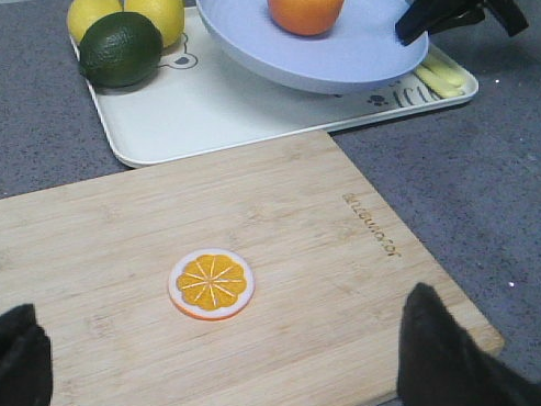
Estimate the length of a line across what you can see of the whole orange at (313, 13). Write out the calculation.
Actual size ≈ 6.6 cm
Endpoints: (270, 13), (339, 13)
Size in pixels = 339 - 270 = 69 px
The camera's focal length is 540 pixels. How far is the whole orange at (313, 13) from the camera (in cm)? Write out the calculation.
Depth = focal length · actual size / size in pixels = 540 · 6.6 / 69 = 51.7 cm
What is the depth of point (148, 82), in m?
0.546
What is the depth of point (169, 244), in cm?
37.9
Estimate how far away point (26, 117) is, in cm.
49.9
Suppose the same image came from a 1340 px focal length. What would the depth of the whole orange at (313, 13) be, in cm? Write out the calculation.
Depth = focal length · actual size / size in pixels = 1340 · 6.6 / 69 = 128.2 cm
